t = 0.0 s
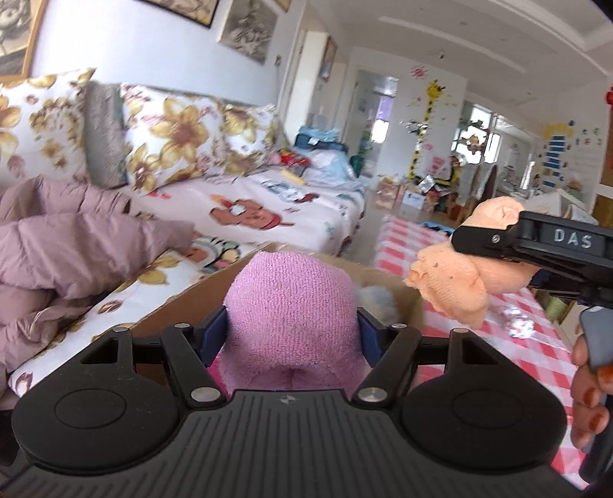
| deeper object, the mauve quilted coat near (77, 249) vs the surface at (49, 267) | the mauve quilted coat near (77, 249) |
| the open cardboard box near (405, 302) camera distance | 31 cm |
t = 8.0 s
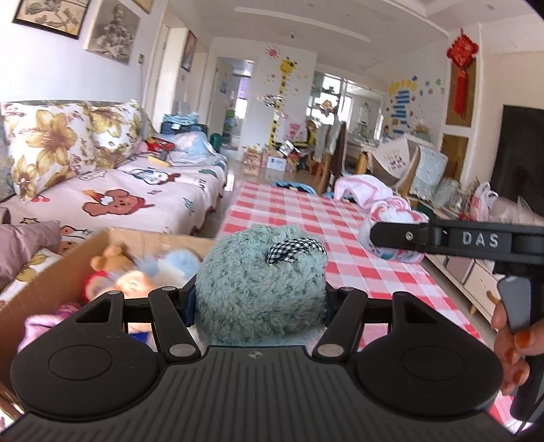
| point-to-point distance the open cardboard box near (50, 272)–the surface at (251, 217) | 54 cm |
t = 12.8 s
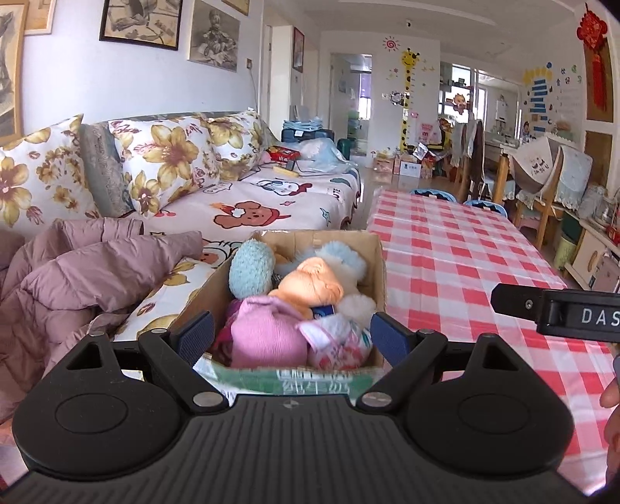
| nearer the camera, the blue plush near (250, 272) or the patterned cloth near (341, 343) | the patterned cloth |
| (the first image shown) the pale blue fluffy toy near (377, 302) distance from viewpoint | 31 cm |
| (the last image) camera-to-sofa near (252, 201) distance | 117 cm |
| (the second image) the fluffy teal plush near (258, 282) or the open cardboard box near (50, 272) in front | the fluffy teal plush |
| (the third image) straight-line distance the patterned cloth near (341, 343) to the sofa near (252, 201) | 98 cm |
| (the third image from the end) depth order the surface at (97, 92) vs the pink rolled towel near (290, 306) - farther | the surface at (97, 92) |
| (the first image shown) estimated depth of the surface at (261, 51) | 159 cm |
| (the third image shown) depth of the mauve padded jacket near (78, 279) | 36 cm |
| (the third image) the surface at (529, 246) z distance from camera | 67 cm |
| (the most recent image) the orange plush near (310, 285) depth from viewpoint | 32 cm |
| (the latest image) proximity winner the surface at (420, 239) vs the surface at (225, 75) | the surface at (420, 239) |
